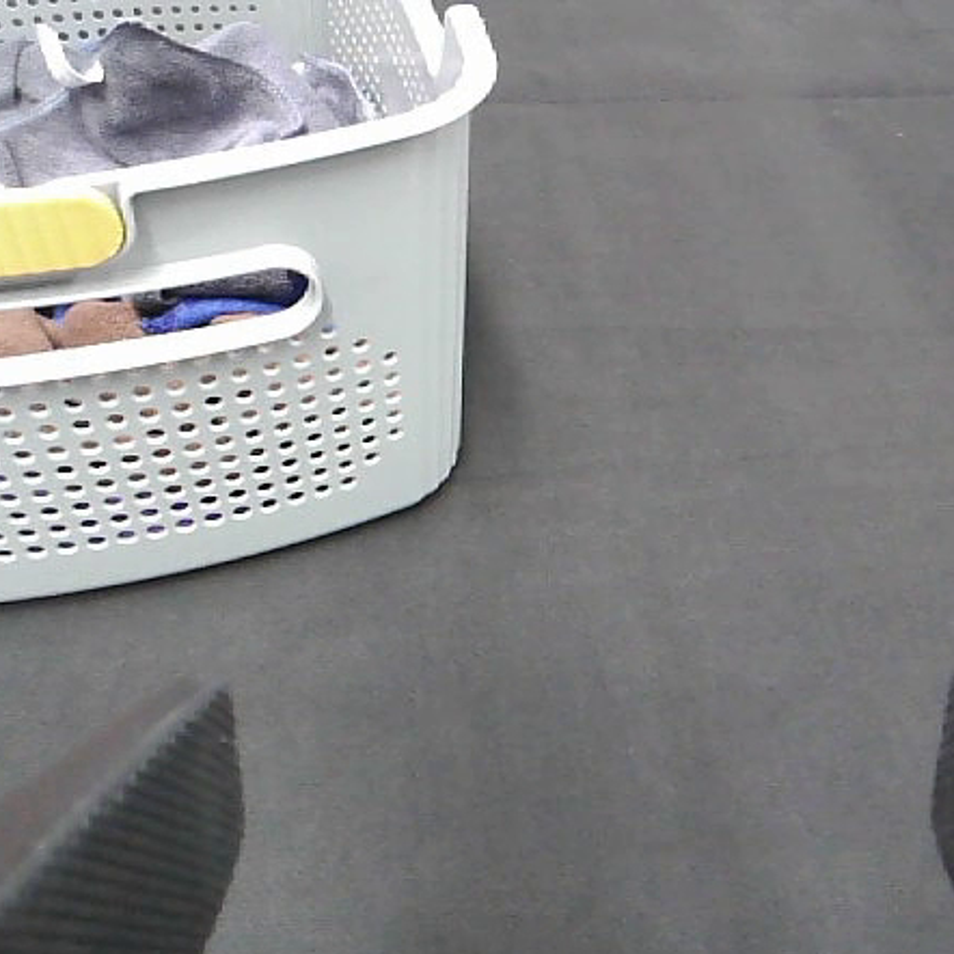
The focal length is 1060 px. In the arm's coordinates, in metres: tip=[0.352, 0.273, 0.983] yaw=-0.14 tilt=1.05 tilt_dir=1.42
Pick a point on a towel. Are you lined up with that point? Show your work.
Towel: pixel (184, 96)
Where the gripper would land if lowered straight down: below the picture
Gap right in the picture: about -0.169 m
Gap up in the picture: about 0.377 m
Picture right, in the arm's axes = (cos(yaw), sin(yaw)) = (cos(-0.14), sin(-0.14)) = (0.990, -0.140)
Picture up, in the arm's axes = (-sin(yaw), cos(yaw)) = (0.140, 0.990)
Move = gap right * picture right + gap up * picture up = -0.169 * (0.990, -0.140) + 0.377 * (0.140, 0.990) = (-0.115, 0.397) m
New position = tip + move = (0.352, 0.273) + (-0.115, 0.397) = (0.237, 0.670) m
Distance to move = sqrt((-0.115)^2 + 0.397^2) = 0.413 m
Lined up (within 0.02 m)? 0.413 >= 0.02, so no
